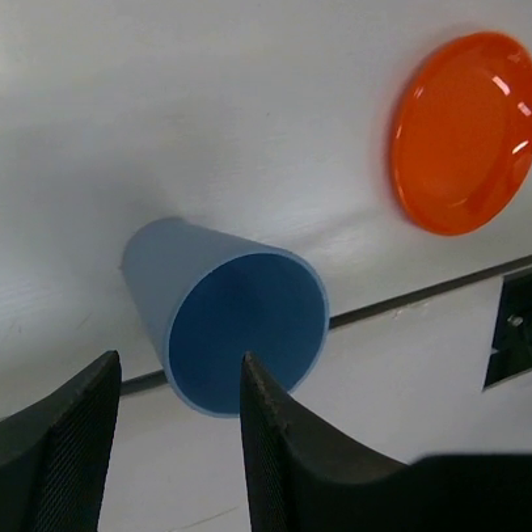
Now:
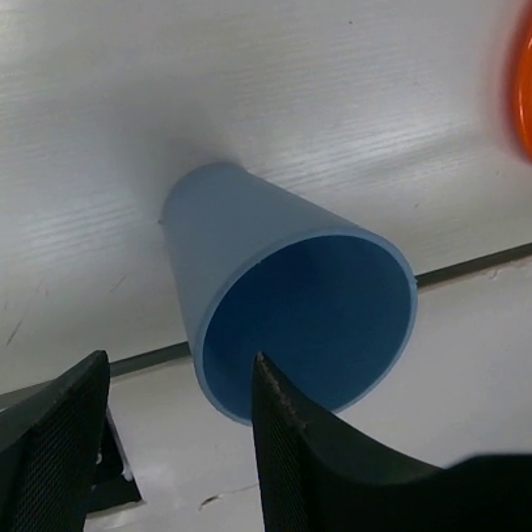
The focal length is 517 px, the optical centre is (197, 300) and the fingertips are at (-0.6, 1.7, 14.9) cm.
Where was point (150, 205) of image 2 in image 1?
[112, 253]
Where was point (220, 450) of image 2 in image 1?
[174, 482]
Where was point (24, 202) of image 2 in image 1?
[5, 248]
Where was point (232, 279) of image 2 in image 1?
[191, 283]
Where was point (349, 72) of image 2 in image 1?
[270, 153]
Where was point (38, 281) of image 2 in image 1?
[13, 319]
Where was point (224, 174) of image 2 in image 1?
[174, 226]
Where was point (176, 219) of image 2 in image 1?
[134, 262]
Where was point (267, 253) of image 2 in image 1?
[216, 265]
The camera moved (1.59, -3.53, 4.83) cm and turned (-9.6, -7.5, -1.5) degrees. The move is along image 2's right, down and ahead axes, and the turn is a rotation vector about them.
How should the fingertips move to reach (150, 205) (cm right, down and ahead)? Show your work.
In image 1: (112, 253)
Lens distortion: small
Without the rotation = (112, 253) rotated by (9.6, 7.5, 1.5) degrees = (181, 163)
Disparity in y = 163 − 205 = -42 px
Pixels from centre = 163 − 300 = -137 px
Depth = (focal length × move down − pixels from centre × move ahead) ÷ disparity = (517 × (-3.53) − (-137) × 4.83) ÷ (-42) = (-1825.01 − (-661.71)) ÷ (-42) = -1163.3 ÷ (-42) = 27.7 cm
Right of the camera = (x − centre x) × depth ÷ focal length = (150 − 197) × 27.7 ÷ 517 = -2.5 cm
Down from the camera = (y − centre y) × depth ÷ focal length = (205 − 300) × 27.7 ÷ 517 = -5.1 cm
From the fingertips = (right, down, depth) − fingertips = (-2.5, -5.1, 27.7) − (-0.6, 1.7, 14.9) = (-1.9, -6.8, 12.8) cm
Would the fingertips close on that exact spot? no
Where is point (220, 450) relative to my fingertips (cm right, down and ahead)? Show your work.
In image 1: (174, 482)
Lens distortion: small
Without the rotation = (174, 482) rotated by (9.6, 7.5, 1.5) degrees = (238, 390)
Disparity in y = 390 − 450 = -60 px
Pixels from centre = 390 − 300 = 90 px
Depth = (focal length × move down − pixels from centre × move ahead) ÷ disparity = (517 × (-3.53) − 90 × 4.83) ÷ (-60) = (-1825.01 − 434.7) ÷ (-60) = -2259.71 ÷ (-60) = 37.7 cm
Right of the camera = (x − centre x) × depth ÷ focal length = (220 − 197) × 37.7 ÷ 517 = 1.7 cm
Down from the camera = (y − centre y) × depth ÷ focal length = (450 − 300) × 37.7 ÷ 517 = 10.9 cm
From the fingertips = (right, down, depth) − fingertips = (1.7, 10.9, 37.7) − (-0.6, 1.7, 14.9) = (2.3, 9.2, 22.8) cm
Would the fingertips close on that exact spot? no
